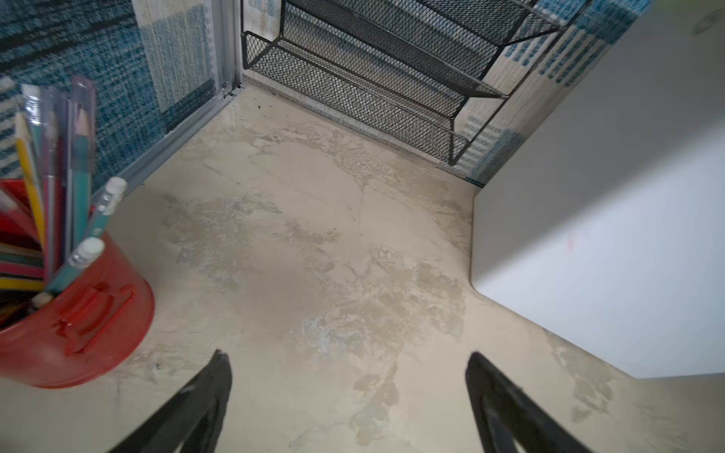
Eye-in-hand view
fingertip proximity the bin seen at (608, 235) or the red pencil cup seen at (79, 322): The red pencil cup
